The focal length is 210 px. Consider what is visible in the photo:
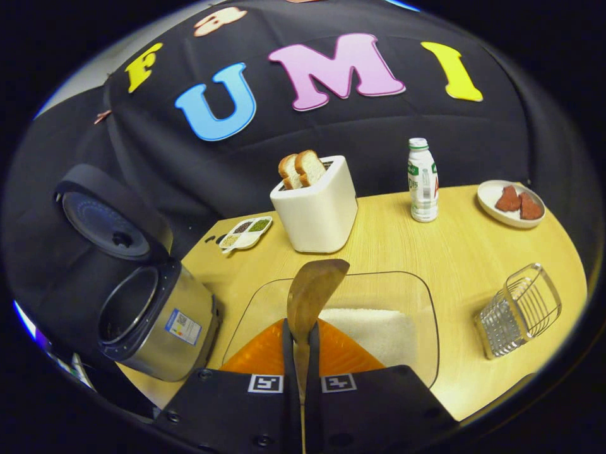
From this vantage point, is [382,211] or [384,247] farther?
[382,211]

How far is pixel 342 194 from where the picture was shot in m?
0.41

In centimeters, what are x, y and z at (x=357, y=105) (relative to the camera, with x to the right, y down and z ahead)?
(16.9, -42.4, 49.7)

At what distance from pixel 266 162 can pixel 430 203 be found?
540mm

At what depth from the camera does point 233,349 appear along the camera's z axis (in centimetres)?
24.7

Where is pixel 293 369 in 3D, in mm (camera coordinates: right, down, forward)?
(-4, 76, 73)

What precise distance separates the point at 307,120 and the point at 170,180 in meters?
0.59

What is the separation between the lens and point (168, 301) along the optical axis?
0.20 m

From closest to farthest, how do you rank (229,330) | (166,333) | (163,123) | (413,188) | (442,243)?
1. (166,333)
2. (229,330)
3. (442,243)
4. (413,188)
5. (163,123)

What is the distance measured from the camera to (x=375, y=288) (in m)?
0.30

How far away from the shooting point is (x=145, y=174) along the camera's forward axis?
0.64 m

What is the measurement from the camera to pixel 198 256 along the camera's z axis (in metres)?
0.56

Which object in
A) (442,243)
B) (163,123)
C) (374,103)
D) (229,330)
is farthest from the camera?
(163,123)

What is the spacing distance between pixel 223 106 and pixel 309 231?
587 millimetres

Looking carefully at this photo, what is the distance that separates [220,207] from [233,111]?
43.1 cm

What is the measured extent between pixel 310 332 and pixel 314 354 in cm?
2.5

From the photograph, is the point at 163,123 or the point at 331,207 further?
the point at 163,123

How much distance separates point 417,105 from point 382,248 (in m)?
0.52

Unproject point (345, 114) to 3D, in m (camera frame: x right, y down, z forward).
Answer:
(0.133, -0.396, 0.523)

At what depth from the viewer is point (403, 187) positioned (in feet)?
2.03

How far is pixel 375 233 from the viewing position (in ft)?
1.43

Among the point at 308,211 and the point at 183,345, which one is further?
the point at 308,211

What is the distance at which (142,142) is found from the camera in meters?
0.55
